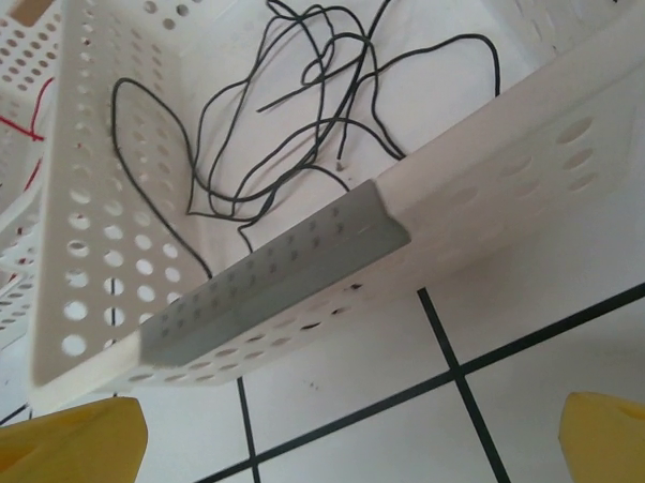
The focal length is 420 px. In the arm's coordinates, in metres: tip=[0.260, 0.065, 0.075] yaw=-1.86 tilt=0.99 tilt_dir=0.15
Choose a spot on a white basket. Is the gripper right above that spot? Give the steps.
White basket: pixel (543, 149)
Where the gripper would land: (455, 423)
Gap right in the picture ≈ 0.048 m
Gap up in the picture ≈ 0.051 m
Picture right, in the arm's axes = (cos(yaw), sin(yaw)) = (cos(-1.86), sin(-1.86)) = (-0.285, -0.958)
Picture up, in the arm's axes = (-sin(yaw), cos(yaw)) = (0.958, -0.285)
Move = gap right · picture right + gap up · picture up = 0.048 · (-0.285, -0.958) + 0.051 · (0.958, -0.285) = (0.035, -0.061) m
Target = tip + move = (0.260, 0.065) + (0.035, -0.061) = (0.295, 0.004) m
Distance to move = √(0.035² + (-0.061)²) = 0.070 m
Lined up (within 0.02 m)? 0.070 ≥ 0.02, so no
